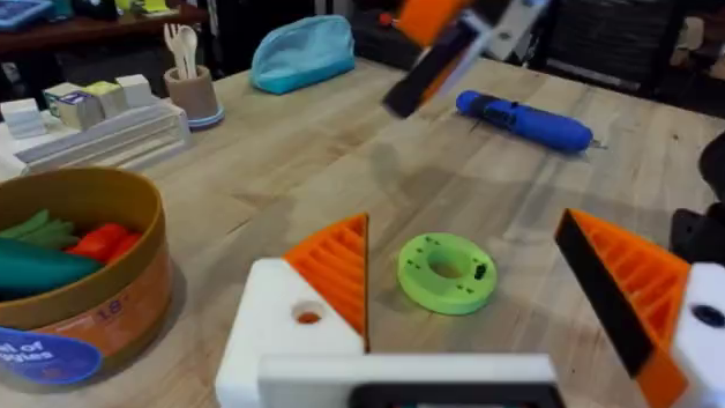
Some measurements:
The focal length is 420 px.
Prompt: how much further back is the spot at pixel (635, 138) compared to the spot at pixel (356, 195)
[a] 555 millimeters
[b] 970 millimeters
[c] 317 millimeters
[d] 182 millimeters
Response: d

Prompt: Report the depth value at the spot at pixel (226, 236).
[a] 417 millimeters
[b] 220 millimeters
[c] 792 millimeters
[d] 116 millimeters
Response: a

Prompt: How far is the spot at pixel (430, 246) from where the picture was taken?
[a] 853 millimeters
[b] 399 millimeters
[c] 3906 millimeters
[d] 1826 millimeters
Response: b

